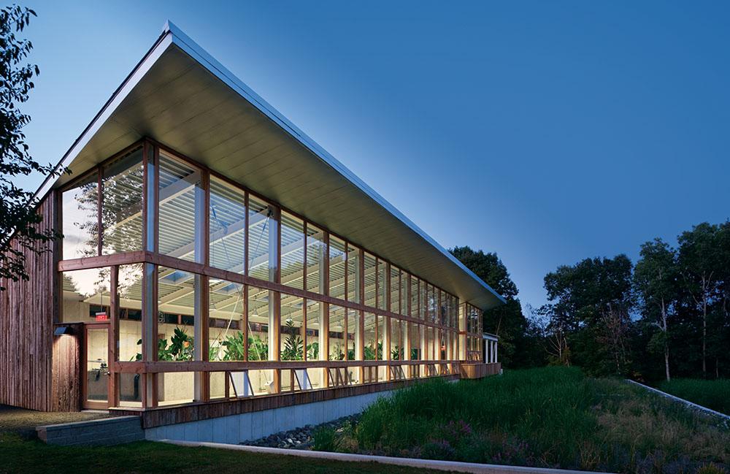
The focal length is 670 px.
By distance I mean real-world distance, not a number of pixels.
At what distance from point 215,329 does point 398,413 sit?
3.97m

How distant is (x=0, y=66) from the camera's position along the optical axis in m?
7.44

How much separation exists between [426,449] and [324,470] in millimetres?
1941

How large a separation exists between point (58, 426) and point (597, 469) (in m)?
7.06

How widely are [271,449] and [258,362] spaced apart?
529 centimetres

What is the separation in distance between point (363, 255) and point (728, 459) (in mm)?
13403

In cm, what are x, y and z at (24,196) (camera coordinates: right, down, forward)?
(-399, -47, 783)

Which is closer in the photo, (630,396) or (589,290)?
(630,396)

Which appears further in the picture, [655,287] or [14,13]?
[655,287]

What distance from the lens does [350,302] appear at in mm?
19484

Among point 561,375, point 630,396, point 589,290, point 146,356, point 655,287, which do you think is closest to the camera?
point 146,356

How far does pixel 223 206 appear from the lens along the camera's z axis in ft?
44.8

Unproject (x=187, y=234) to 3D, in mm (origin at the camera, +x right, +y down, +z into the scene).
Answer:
(-3317, -41, 12453)

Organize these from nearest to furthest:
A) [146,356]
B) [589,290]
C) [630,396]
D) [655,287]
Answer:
[146,356] → [630,396] → [655,287] → [589,290]

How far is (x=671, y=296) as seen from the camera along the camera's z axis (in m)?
39.7

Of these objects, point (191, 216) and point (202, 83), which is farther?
point (191, 216)

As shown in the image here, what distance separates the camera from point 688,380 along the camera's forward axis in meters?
28.9

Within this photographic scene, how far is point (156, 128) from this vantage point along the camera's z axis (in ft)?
36.6

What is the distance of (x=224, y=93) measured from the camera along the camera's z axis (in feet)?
33.6

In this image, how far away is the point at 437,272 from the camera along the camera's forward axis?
1059 inches

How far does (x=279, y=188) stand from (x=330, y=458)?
24.2ft

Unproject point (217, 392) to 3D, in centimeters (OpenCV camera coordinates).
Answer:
(-284, 300, 1288)

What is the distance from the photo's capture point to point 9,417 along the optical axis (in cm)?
1102
